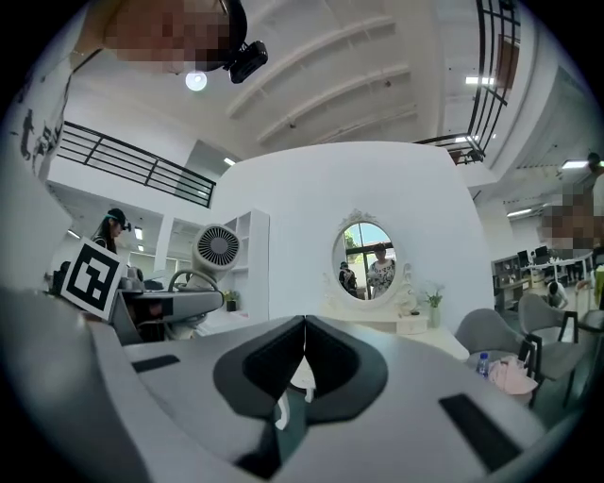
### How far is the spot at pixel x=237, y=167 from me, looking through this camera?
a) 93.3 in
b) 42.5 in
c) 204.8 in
a)

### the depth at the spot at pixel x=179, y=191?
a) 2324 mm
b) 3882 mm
a)

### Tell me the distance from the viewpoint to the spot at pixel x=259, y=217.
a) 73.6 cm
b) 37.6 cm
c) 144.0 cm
c)

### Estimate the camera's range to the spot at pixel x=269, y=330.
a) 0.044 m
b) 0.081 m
b)

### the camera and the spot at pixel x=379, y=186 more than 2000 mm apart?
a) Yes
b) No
b)

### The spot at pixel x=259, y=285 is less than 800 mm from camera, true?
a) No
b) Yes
a)

